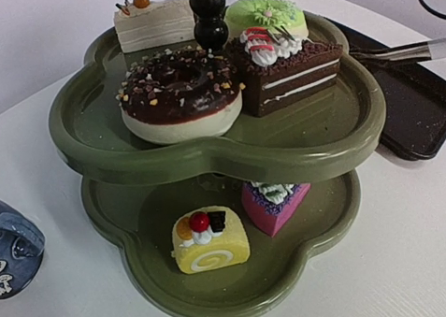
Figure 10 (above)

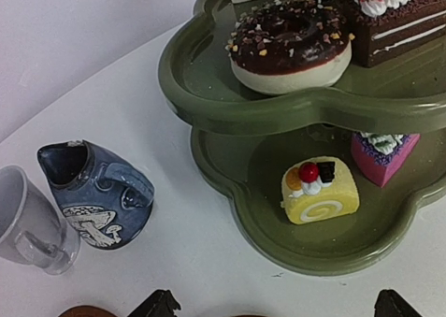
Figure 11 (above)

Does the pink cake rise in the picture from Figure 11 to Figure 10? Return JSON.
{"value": "no"}
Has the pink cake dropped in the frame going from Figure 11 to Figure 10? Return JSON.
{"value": "yes"}
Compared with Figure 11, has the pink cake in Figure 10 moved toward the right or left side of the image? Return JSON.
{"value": "left"}
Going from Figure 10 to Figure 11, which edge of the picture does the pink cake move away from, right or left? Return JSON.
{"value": "left"}
